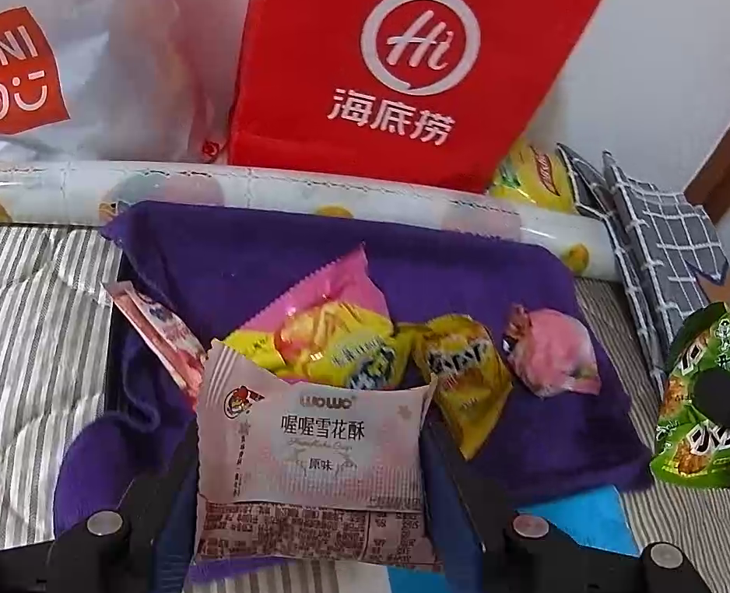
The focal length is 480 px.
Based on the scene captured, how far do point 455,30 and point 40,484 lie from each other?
14.76 inches

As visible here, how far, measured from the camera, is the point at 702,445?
5.95 inches

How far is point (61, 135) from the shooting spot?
0.254m

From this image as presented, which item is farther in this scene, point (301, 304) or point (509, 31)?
point (509, 31)

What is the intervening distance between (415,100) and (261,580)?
32.6 centimetres

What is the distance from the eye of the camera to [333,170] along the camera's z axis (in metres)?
0.373

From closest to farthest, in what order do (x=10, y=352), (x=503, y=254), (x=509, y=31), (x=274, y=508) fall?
(x=274, y=508) → (x=10, y=352) → (x=509, y=31) → (x=503, y=254)

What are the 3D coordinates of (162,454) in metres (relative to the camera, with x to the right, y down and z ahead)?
(-0.098, 0.078, 0.210)

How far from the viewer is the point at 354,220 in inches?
13.11

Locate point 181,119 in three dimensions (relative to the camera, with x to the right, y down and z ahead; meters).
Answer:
(-0.133, -0.132, 0.318)

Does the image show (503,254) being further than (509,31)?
Yes

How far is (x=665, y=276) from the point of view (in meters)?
0.395

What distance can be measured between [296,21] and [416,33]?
0.271 ft

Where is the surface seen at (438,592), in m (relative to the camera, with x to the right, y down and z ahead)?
(0.032, 0.118, 0.164)

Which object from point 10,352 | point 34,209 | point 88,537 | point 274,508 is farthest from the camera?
point 34,209

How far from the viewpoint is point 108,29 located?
21.4cm

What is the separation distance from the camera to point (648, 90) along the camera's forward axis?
48.7cm

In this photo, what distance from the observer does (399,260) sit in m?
0.355

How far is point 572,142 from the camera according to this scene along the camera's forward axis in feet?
1.757

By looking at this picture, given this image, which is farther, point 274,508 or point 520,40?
point 520,40

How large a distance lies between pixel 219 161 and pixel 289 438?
1.093 feet

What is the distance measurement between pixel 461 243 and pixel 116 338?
259 mm

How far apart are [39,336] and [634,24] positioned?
0.625m
